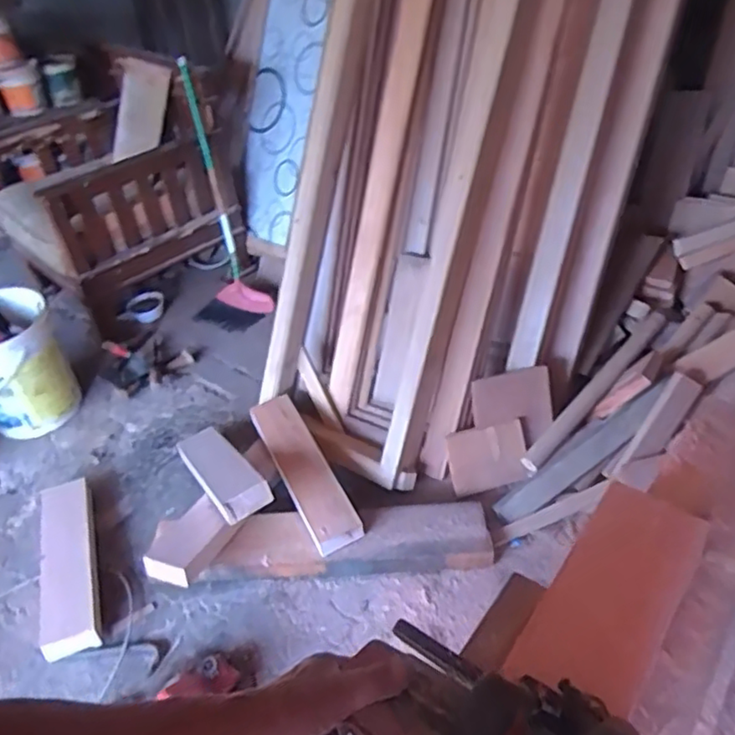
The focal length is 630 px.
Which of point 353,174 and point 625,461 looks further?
point 353,174

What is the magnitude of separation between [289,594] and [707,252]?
1494 mm

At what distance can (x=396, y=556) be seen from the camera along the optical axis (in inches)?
59.46

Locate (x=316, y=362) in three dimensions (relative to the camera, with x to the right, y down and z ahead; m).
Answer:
(-0.155, -0.017, 1.923)

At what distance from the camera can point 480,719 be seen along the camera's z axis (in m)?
0.403

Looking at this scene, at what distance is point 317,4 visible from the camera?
7.422 ft

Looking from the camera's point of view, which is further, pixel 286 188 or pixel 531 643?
pixel 286 188

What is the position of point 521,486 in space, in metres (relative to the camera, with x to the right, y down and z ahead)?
(0.393, 0.305, 1.610)

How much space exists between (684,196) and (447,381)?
3.238 feet

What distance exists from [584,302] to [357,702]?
1423 mm

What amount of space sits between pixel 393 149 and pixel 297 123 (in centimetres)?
71.9

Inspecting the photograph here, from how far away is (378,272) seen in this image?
1797 millimetres

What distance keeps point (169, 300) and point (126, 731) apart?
2297 mm

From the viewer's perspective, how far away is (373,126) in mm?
1792

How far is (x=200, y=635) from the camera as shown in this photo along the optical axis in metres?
1.466

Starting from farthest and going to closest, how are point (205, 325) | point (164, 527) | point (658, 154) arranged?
point (205, 325), point (658, 154), point (164, 527)

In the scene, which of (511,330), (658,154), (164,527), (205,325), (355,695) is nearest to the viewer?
(355,695)

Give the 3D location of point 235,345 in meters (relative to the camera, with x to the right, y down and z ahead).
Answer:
(-0.467, -0.079, 2.231)

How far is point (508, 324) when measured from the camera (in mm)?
1758

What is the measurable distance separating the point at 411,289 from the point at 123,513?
100.1 centimetres

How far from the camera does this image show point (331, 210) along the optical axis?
1829 mm

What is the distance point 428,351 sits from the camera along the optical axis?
173.1 centimetres
